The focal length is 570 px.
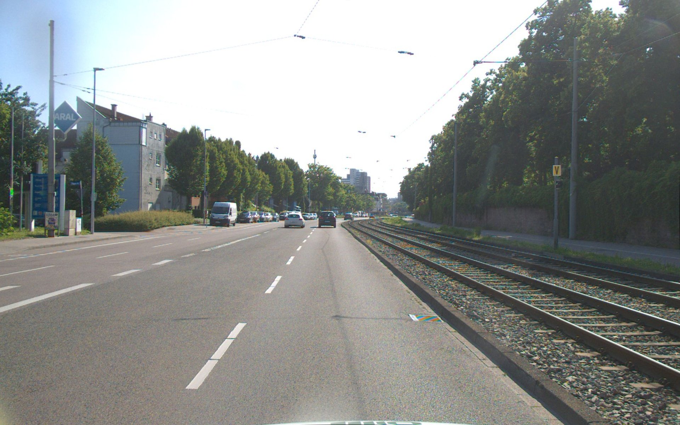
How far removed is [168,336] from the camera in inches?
279

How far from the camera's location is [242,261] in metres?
17.9

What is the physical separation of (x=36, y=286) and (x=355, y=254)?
11887mm

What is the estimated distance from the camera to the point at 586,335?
7352mm

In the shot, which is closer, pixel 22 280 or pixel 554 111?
pixel 22 280

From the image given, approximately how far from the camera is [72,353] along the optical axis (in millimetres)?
6080

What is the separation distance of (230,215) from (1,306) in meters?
52.5

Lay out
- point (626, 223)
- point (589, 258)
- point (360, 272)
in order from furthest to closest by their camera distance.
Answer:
point (626, 223) > point (589, 258) > point (360, 272)

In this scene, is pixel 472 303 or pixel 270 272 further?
pixel 270 272

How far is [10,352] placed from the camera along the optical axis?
6232 millimetres

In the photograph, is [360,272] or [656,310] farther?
[360,272]

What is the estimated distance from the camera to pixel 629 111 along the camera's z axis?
28.7 m

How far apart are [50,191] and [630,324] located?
29.5 metres

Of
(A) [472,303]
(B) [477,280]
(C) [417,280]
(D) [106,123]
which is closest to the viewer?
(A) [472,303]

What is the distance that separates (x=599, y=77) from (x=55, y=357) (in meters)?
33.5

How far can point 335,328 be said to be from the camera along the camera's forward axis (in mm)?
7626

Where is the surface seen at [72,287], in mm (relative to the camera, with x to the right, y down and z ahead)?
(-5327, 1463, 11146)

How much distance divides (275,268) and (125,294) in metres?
5.60

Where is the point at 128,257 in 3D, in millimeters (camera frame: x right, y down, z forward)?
(-7317, 1560, 19223)

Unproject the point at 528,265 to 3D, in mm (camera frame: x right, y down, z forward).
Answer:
(5743, 1684, 17913)

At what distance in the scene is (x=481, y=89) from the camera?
65.7 metres

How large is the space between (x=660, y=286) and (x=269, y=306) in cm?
944

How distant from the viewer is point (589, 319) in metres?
9.02
